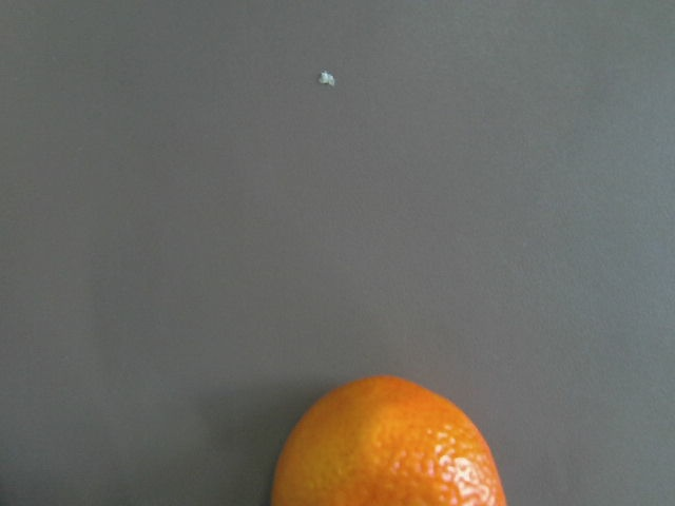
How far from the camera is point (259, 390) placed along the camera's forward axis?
7.86 inches

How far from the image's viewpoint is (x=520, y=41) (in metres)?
0.20

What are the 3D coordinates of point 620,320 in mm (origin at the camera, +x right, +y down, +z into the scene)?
(112, 28, 193)

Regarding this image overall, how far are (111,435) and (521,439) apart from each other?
0.17 metres

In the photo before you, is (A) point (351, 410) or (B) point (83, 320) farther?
(B) point (83, 320)

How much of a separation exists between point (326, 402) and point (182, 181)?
0.11m

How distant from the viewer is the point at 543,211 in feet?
0.64

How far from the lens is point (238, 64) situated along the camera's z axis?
20.6cm

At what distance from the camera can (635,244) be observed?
0.19 m

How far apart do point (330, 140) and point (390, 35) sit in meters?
0.05

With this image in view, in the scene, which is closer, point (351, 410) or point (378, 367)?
point (351, 410)

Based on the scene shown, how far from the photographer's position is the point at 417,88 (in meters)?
0.20

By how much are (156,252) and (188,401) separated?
6.3 centimetres

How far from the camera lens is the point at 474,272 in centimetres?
19.7

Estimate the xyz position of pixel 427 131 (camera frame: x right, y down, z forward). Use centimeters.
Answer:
(3.7, -5.0, 20.1)

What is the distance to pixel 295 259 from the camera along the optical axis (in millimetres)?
202

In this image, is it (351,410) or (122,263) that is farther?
(122,263)

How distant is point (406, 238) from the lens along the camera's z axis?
0.20 m

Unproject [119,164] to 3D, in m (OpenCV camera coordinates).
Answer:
(-0.093, -0.037, 0.208)

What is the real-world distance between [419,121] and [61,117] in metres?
0.15

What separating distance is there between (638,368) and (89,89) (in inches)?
10.08
